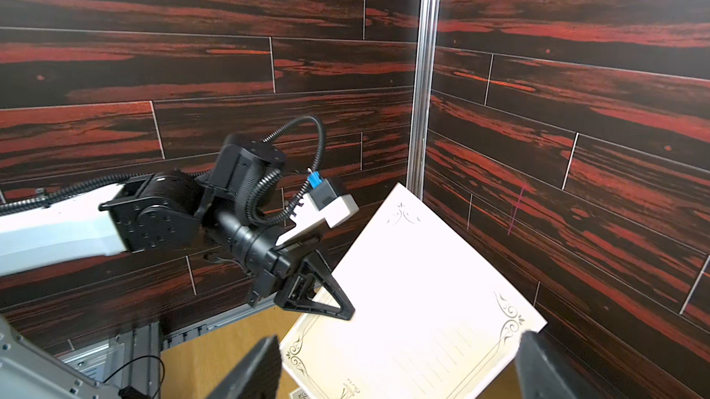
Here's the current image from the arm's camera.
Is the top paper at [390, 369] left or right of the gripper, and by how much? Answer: 0.3 centimeters to the left
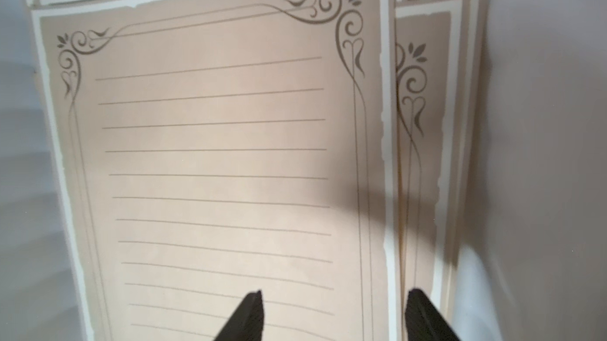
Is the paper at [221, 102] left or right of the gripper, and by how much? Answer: 4.9 centimeters to the left
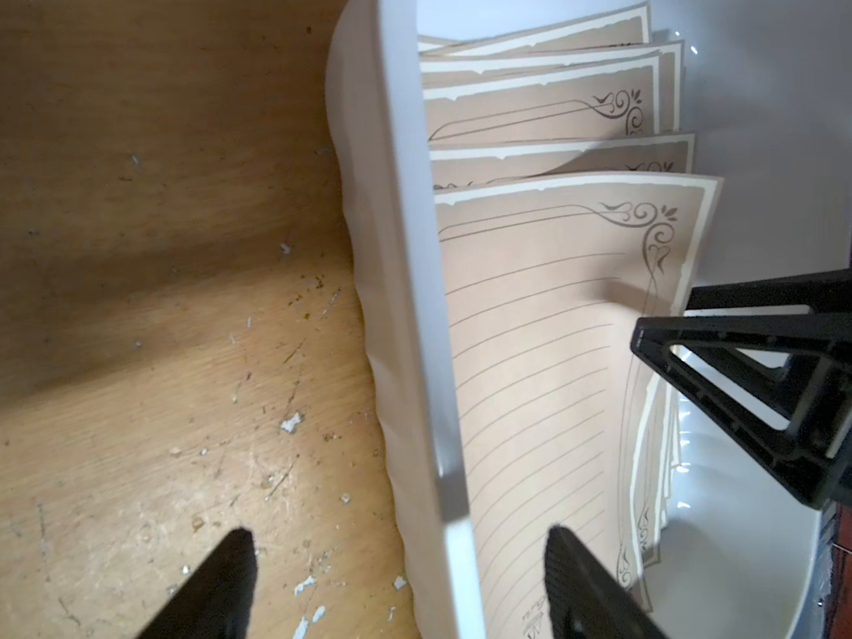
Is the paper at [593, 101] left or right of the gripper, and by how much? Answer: 8.9 centimeters to the right
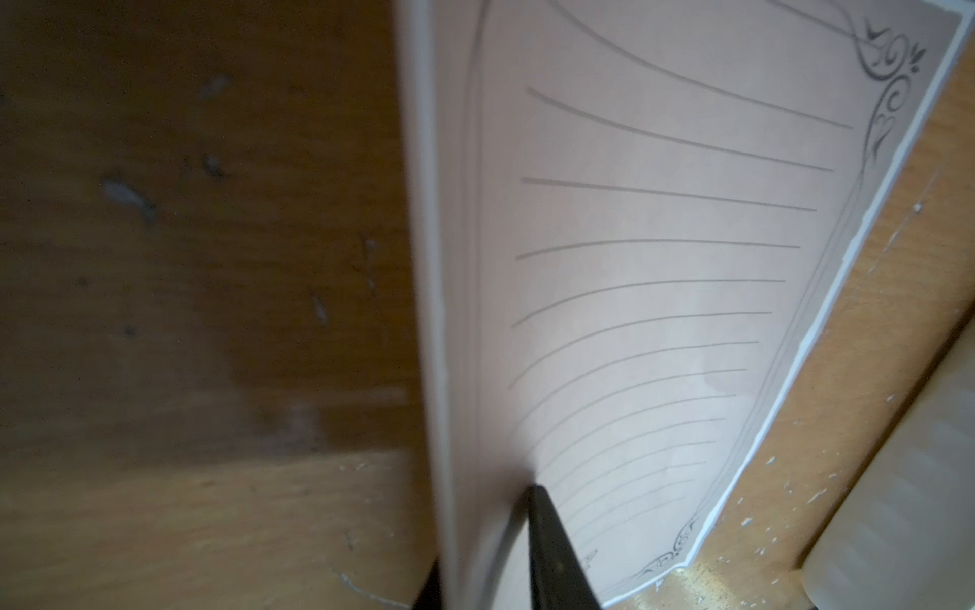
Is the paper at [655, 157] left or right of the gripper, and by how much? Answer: 3.6 centimeters to the right
